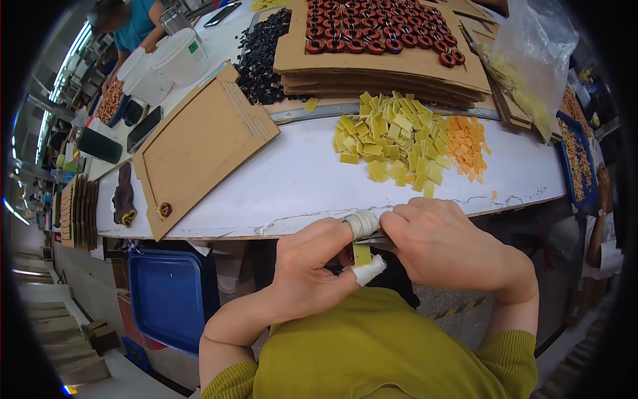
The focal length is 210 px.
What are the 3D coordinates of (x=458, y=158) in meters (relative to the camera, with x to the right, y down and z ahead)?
(0.234, -0.072, 0.277)

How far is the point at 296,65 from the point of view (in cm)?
23.8

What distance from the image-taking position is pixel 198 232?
324 mm

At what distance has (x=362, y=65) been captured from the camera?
22.9 cm

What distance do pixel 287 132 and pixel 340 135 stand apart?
8.5cm

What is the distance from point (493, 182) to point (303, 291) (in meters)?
0.367

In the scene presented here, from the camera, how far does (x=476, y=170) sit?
273 mm

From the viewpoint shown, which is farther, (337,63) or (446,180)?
(446,180)

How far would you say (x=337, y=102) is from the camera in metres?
0.314

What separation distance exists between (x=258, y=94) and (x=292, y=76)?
86 millimetres

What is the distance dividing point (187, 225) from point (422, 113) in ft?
1.503

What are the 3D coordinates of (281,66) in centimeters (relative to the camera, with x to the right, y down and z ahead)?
(-5.1, -19.0, 23.8)

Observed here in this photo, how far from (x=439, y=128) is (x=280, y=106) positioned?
27.9cm

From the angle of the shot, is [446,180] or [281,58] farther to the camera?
[446,180]

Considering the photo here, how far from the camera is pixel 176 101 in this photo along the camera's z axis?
380 millimetres

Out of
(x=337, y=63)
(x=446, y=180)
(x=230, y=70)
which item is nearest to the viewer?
(x=337, y=63)

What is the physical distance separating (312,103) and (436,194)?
0.251 meters

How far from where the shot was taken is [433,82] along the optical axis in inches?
9.10

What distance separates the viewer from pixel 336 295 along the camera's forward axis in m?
0.157

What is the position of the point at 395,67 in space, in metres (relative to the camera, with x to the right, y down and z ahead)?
(0.108, -0.186, 0.225)

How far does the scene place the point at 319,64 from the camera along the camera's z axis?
234mm

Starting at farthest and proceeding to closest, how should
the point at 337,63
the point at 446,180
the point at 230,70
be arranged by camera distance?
1. the point at 230,70
2. the point at 446,180
3. the point at 337,63
